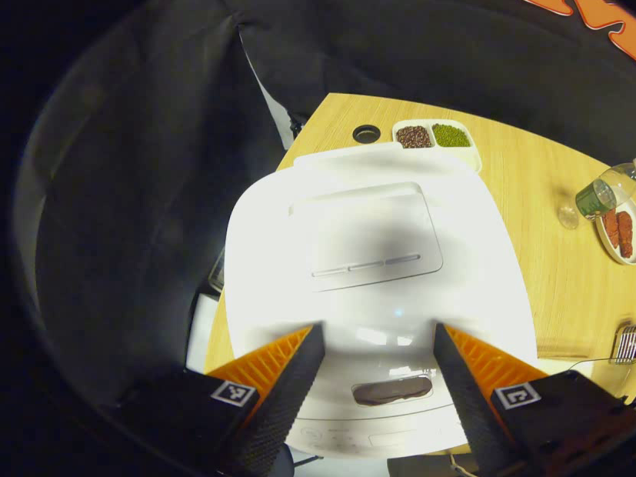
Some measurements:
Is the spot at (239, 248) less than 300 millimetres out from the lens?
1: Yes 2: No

1

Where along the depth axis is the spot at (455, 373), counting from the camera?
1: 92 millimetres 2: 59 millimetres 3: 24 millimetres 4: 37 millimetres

1

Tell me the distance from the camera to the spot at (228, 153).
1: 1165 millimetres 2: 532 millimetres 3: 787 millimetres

3

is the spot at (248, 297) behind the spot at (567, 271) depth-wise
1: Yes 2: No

2

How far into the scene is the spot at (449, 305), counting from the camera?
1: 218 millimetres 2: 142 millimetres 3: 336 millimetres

2

